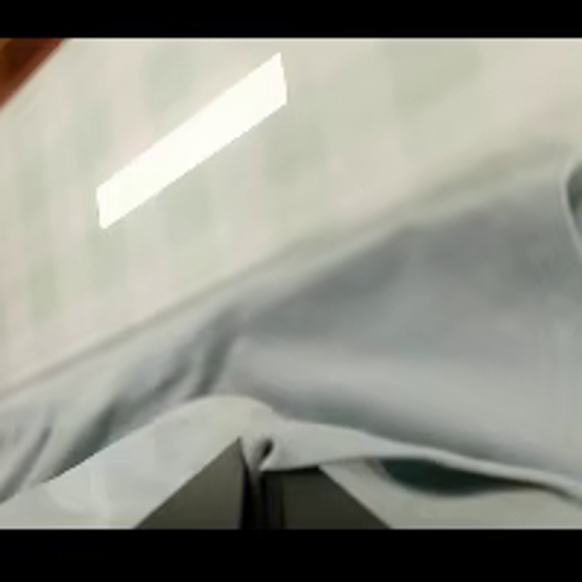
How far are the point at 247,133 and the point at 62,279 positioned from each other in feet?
0.589

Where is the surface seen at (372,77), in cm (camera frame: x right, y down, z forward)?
(3.5, -9.3, 30.0)

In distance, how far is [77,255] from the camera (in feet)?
1.431

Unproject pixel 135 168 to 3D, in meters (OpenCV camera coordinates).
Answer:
(-0.094, -0.074, 0.405)

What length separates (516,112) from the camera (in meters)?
0.256

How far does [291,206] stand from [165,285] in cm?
9.7

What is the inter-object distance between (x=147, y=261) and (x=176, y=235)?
0.093 ft

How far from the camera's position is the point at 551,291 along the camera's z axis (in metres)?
0.242

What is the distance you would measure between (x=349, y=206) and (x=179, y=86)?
0.486 feet

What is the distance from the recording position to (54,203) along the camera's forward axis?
46.0 cm

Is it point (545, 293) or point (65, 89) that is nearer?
point (545, 293)

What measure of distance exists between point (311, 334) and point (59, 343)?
0.708ft

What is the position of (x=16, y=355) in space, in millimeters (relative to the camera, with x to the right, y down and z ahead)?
(-201, 47, 479)

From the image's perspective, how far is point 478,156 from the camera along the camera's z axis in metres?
0.263

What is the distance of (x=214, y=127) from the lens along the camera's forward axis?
363 mm

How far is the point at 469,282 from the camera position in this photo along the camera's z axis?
0.857 feet

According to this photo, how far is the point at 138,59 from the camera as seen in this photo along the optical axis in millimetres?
415

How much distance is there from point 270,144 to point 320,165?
0.035 metres

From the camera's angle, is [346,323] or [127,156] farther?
[127,156]

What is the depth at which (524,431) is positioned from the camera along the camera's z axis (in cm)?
23.8
